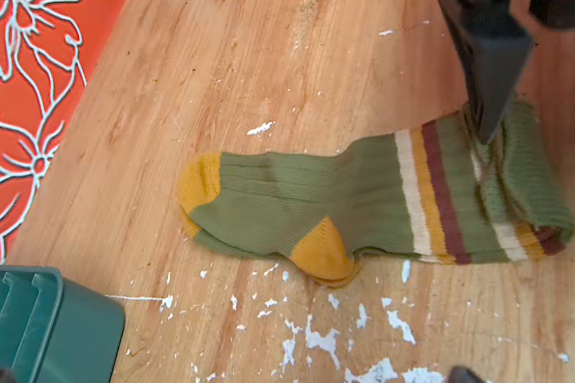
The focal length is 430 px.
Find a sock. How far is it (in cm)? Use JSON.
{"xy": [429, 195], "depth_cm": 27.7}
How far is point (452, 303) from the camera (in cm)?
25.0
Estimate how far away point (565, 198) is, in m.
0.239
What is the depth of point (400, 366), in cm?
25.2
